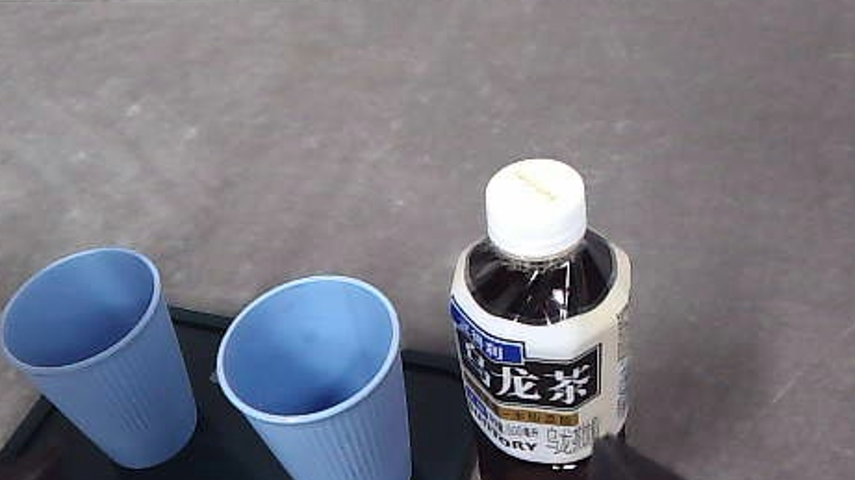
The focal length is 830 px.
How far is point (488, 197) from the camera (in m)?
0.26
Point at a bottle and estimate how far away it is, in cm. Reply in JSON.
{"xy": [542, 288], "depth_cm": 26.6}
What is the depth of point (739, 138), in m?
0.55
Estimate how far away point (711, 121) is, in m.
0.56
